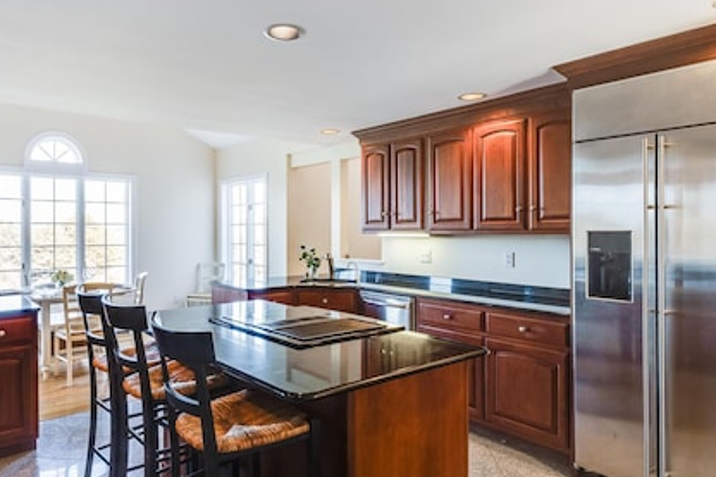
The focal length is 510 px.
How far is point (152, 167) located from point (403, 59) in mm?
4667

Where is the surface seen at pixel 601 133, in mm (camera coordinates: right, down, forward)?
(1258, -549, 2798)

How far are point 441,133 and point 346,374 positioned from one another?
2.78 meters

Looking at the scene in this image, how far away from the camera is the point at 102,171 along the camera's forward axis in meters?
5.98

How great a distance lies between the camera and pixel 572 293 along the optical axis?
2.94m

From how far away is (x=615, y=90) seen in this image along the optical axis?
9.00ft

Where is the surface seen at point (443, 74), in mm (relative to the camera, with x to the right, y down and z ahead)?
(489, -959, 3057)

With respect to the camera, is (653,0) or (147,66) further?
(147,66)

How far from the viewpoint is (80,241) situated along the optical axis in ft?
19.3

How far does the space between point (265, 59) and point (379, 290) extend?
220 cm

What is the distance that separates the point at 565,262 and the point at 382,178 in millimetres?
1631

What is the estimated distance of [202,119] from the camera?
4162 millimetres

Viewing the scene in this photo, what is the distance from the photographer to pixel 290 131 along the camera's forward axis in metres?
4.70

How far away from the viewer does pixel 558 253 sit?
371cm

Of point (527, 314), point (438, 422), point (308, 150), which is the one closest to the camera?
point (438, 422)

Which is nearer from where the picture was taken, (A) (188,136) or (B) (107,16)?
(B) (107,16)

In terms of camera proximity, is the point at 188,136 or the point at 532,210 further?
the point at 188,136

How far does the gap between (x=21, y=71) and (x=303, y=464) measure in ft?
8.68

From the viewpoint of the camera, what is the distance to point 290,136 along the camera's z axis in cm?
499

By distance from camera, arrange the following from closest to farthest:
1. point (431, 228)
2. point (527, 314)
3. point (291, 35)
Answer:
point (291, 35) → point (527, 314) → point (431, 228)

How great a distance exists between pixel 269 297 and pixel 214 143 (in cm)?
331

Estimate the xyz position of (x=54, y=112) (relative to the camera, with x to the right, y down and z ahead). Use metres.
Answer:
(-3.50, -1.45, 5.61)

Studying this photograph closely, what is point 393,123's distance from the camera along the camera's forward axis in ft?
14.2
